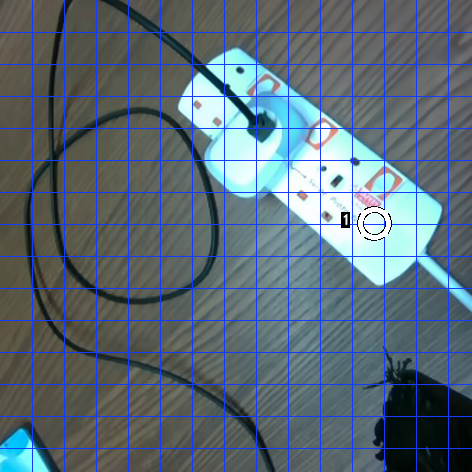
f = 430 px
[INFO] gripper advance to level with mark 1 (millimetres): 185
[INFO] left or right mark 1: right
